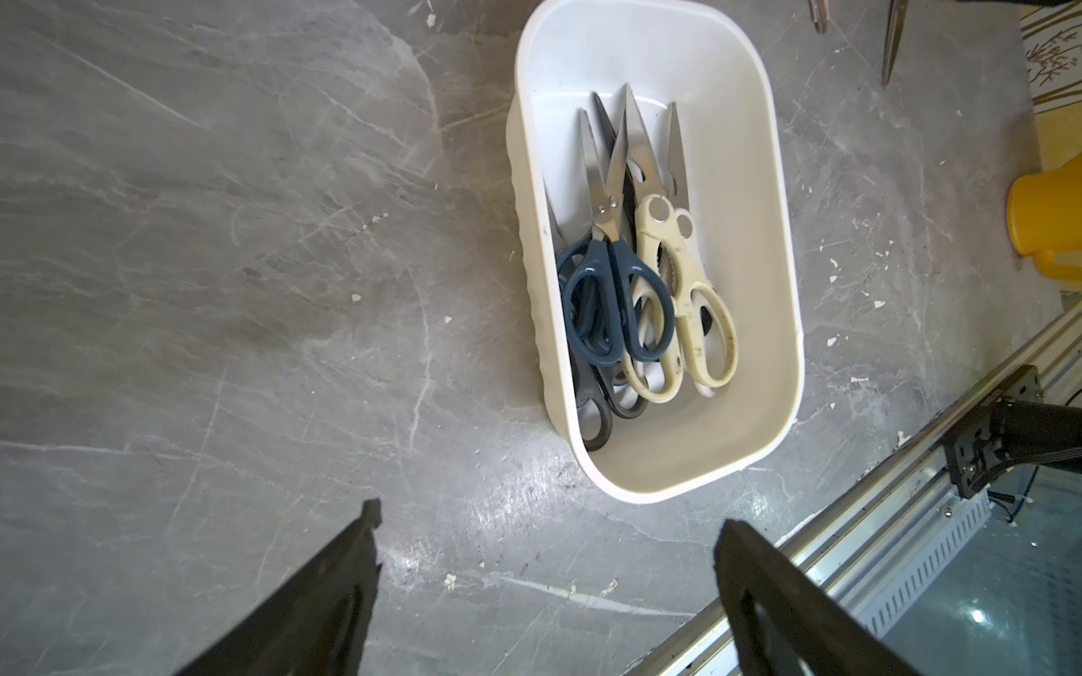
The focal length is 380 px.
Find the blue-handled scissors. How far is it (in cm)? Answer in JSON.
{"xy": [610, 266], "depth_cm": 22.5}
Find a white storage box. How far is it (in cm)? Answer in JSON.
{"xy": [674, 48], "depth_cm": 23.0}
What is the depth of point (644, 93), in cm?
26.4
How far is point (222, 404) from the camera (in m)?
0.18
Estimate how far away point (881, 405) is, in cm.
36.6
